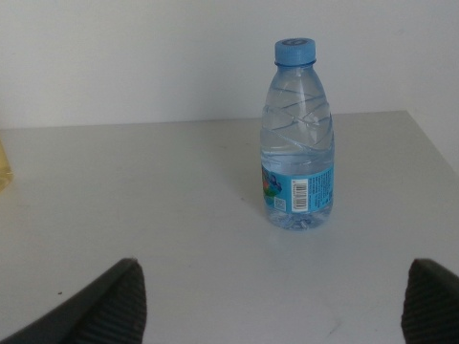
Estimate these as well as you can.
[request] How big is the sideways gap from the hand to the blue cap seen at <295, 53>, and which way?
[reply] 2.4cm to the right
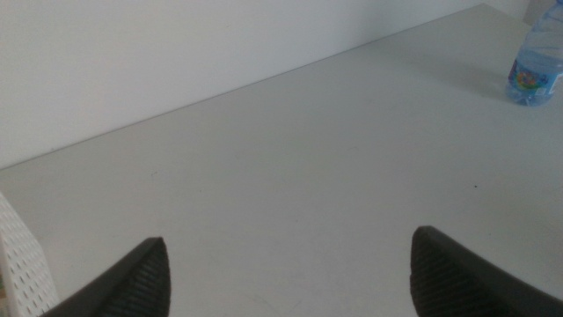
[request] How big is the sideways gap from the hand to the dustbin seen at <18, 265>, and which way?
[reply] 23.5cm to the left
